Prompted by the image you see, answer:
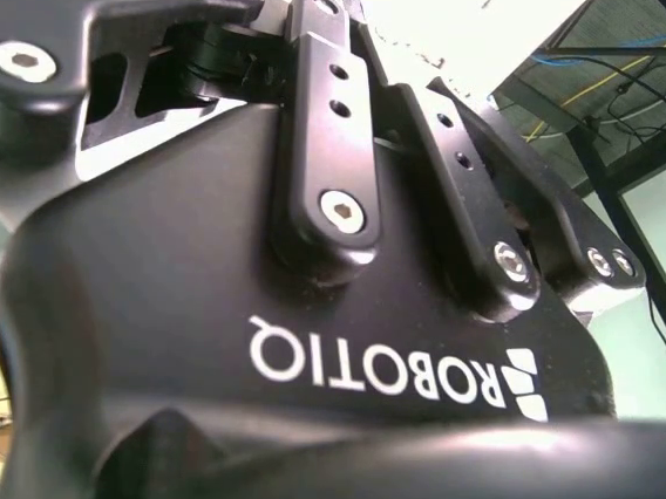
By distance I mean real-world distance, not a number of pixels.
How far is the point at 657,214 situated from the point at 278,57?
1416 millimetres

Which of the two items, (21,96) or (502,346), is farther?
(502,346)

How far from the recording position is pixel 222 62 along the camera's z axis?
119mm

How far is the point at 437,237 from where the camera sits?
9.3 centimetres

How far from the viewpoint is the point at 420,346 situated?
0.246 feet

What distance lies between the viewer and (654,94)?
1.132m

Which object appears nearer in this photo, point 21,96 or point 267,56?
point 21,96

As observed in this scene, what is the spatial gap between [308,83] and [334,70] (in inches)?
0.57

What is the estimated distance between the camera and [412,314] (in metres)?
0.078

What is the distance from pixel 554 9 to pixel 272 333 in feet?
0.796

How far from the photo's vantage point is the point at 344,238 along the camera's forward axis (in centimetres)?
7.0

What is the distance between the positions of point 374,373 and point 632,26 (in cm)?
124.6

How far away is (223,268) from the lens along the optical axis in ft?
0.217

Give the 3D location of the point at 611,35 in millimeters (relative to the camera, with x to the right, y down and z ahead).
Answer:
(609, -468, 1024)

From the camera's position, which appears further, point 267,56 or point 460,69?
point 460,69

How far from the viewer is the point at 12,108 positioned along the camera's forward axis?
2.36 inches

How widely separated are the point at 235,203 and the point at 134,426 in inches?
1.47

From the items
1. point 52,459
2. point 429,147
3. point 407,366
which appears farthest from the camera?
point 429,147

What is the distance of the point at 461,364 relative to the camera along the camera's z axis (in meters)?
0.077

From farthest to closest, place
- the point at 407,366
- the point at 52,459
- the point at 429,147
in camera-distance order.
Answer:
the point at 429,147
the point at 407,366
the point at 52,459

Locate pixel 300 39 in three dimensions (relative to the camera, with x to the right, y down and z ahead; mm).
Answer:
(-8, -49, 108)

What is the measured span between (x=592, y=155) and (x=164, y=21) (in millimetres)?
1358

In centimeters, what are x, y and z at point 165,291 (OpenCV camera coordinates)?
(-2.2, 0.5, 6.0)
